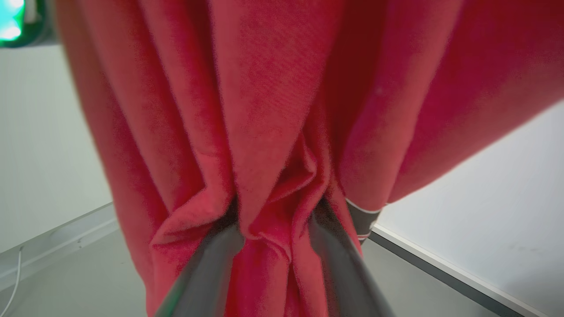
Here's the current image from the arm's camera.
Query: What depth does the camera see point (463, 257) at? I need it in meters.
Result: 0.505 m
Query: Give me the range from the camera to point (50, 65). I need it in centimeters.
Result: 39.9 cm
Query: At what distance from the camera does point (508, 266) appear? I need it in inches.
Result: 17.2 in
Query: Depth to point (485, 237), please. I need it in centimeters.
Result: 45.1 cm
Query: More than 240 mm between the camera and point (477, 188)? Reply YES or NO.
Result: YES
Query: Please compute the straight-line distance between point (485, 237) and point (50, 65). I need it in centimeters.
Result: 98.1 cm
